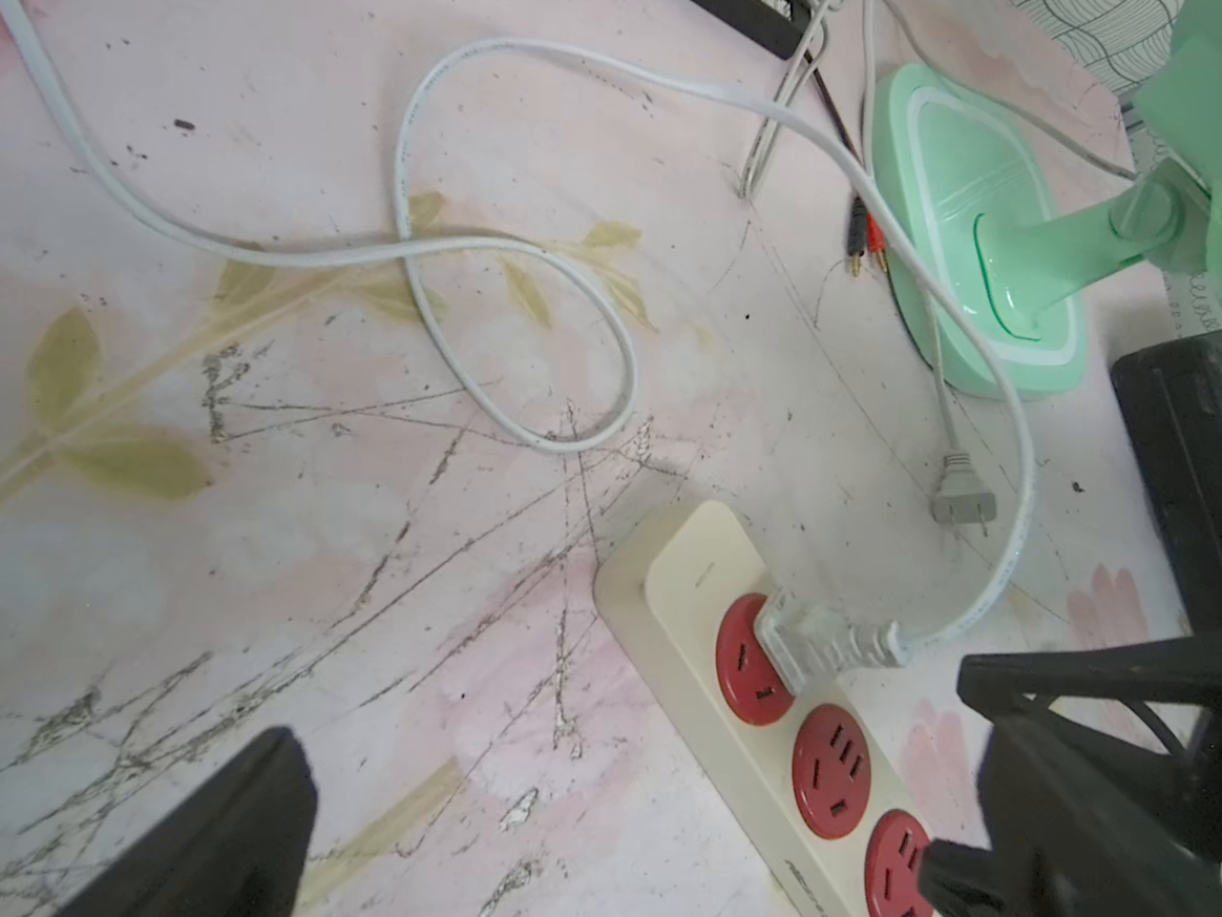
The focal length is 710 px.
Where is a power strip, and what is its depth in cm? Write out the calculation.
Pixel: (679, 583)
Edges: (739, 820), (872, 737)
Span in pixels = sqrt((872 - 739)**2 + (820 - 737)**2) = 157 px
Actual span ~ 5.2 cm
Depth = focal length * actual span / span in pixels = 710 * 5.2 / 157 = 23.5 cm
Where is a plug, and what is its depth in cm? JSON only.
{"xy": [960, 504], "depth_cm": 35.4}
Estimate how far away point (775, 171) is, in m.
0.35
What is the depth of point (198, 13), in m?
0.20
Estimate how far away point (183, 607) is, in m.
0.17
